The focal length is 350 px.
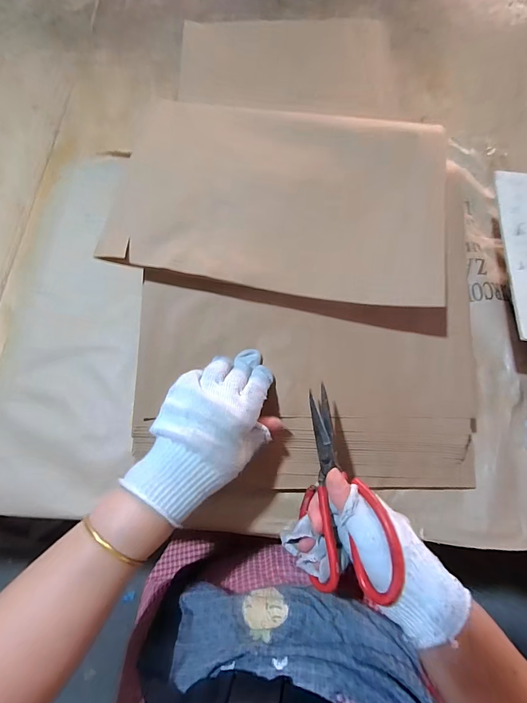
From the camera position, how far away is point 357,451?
15.33 inches

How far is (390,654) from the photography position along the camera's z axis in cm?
30.8

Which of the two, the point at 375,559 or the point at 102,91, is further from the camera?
the point at 102,91

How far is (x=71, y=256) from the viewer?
502 mm

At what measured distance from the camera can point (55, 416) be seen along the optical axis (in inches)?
16.31

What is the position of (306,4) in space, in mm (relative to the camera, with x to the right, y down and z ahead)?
(88, -718, 720)

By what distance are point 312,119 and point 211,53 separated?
321 millimetres

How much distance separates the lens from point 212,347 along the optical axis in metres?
0.386

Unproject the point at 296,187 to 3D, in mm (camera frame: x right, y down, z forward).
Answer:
(39, -191, 407)

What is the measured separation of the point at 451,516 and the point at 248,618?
0.796ft

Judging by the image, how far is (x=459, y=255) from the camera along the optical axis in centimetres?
39.3

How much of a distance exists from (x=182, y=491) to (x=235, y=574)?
185 millimetres

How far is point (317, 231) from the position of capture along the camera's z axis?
1.311 ft

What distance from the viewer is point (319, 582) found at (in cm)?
29.8

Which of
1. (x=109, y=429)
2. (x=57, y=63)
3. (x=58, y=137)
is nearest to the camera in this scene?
(x=109, y=429)

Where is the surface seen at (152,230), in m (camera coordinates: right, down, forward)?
(-0.118, -0.128, 0.369)

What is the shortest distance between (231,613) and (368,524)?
0.160 meters

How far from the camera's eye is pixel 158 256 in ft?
1.185

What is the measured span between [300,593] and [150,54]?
34.57 inches

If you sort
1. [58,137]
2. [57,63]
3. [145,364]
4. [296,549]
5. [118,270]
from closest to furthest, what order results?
[296,549] < [145,364] < [118,270] < [58,137] < [57,63]

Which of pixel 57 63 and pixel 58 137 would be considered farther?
pixel 57 63

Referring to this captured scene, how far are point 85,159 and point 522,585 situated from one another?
1454 millimetres

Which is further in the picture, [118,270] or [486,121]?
[486,121]
